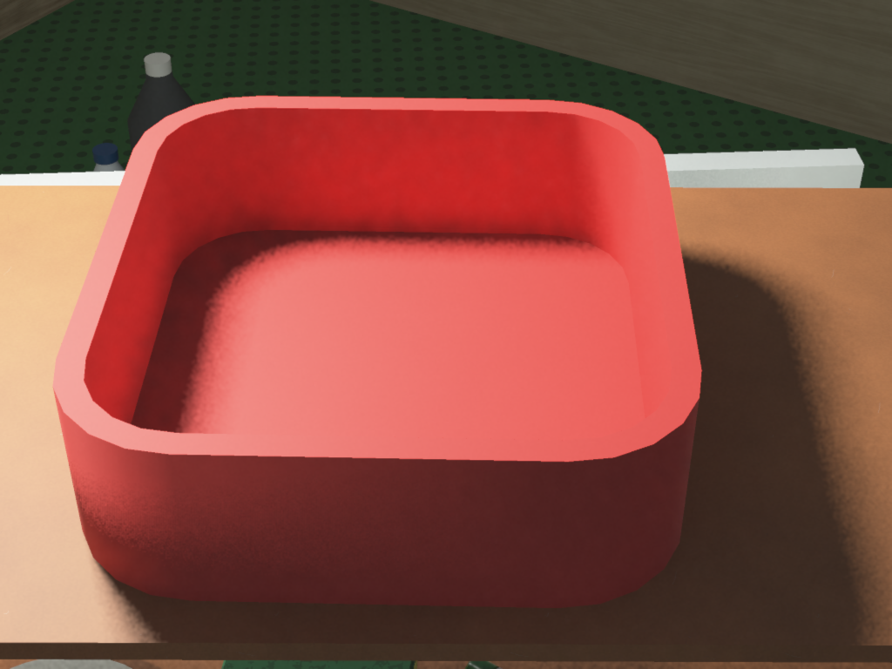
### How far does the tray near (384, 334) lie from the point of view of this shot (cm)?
44.0

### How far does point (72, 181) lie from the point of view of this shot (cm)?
92.8

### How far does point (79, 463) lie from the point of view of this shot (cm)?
35.1

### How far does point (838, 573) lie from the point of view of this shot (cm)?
37.0

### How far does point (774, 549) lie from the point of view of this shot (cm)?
37.6

